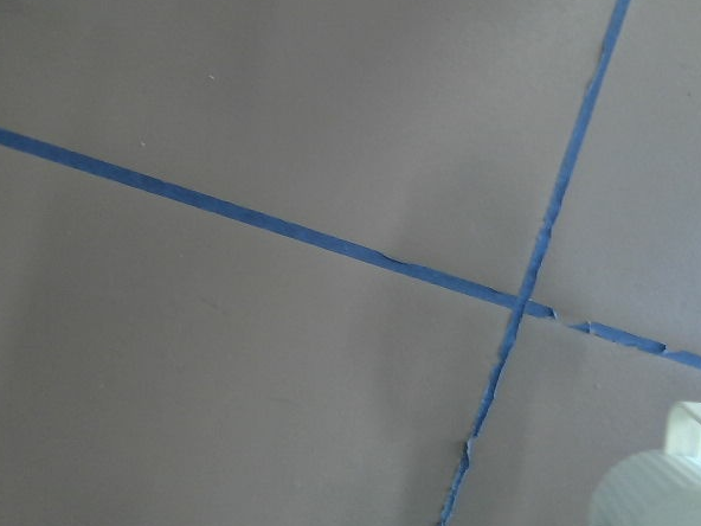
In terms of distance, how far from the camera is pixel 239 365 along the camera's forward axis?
1.230 ft

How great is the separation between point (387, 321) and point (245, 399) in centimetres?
11.2

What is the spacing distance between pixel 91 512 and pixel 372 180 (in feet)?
0.966

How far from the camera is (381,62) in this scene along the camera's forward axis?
0.372m

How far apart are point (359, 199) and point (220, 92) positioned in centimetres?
11.4

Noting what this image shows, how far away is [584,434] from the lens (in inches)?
16.45

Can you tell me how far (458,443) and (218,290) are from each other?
0.675 feet

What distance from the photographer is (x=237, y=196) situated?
0.366m

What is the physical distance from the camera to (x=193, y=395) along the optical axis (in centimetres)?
37.2

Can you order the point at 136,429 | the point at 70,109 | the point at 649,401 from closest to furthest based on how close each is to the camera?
1. the point at 70,109
2. the point at 136,429
3. the point at 649,401

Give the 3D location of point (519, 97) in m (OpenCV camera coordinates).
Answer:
(0.118, -0.116, 0.389)

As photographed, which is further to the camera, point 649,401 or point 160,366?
point 649,401

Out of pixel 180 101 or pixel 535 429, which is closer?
pixel 180 101

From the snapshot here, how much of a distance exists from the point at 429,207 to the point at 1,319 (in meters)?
0.291

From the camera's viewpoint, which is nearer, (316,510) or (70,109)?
(70,109)

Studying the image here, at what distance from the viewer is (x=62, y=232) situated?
0.351 meters

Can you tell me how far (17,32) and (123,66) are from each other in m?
0.065

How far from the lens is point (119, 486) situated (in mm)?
369

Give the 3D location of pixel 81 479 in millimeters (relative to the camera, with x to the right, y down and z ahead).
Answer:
(-180, 145, 365)

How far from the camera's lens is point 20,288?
0.350 m

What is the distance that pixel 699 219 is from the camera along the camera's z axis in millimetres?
418

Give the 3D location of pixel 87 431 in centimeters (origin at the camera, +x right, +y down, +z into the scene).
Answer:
(-17.5, 11.2, 36.4)

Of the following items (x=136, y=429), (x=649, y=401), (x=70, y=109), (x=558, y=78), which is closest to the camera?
(x=70, y=109)
